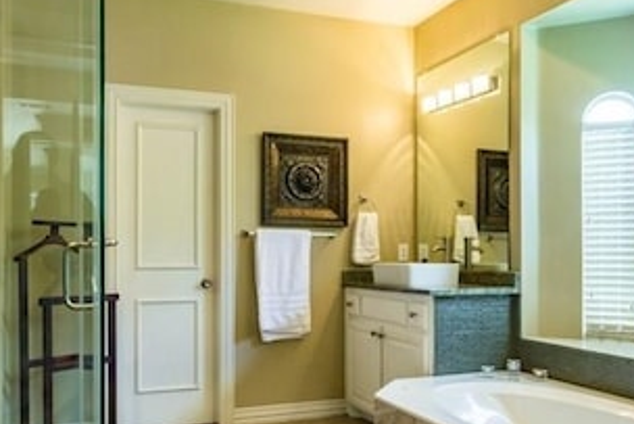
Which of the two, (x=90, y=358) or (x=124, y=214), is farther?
(x=124, y=214)

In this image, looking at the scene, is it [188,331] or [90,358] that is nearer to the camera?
[90,358]

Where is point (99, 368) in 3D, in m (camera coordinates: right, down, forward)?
(-0.56, 0.40, 1.51)

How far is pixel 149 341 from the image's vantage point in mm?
3404

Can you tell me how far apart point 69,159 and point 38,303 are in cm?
84

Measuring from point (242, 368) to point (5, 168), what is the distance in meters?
1.77

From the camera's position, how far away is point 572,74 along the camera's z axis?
10.5 feet

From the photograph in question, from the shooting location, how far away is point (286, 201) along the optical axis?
3684 mm

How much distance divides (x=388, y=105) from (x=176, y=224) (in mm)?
1604

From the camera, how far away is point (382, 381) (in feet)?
10.8

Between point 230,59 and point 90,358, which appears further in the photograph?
point 230,59

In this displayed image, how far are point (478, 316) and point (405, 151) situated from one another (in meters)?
1.34

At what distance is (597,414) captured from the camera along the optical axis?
8.07ft

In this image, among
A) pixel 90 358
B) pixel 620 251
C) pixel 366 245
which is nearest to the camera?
pixel 90 358

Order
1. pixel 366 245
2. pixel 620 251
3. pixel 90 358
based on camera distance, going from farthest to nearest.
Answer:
pixel 366 245 > pixel 620 251 > pixel 90 358

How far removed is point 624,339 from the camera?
3.08m

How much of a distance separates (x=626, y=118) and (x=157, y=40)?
2605mm

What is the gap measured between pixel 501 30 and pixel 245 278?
202 cm

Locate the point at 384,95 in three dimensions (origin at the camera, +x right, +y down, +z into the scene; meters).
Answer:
(0.44, -0.77, 4.00)

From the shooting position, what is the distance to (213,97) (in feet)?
11.7

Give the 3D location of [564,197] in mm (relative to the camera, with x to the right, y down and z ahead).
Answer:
(1304, -73, 3217)

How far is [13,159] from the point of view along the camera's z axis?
256 centimetres

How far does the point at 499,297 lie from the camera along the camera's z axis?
314cm
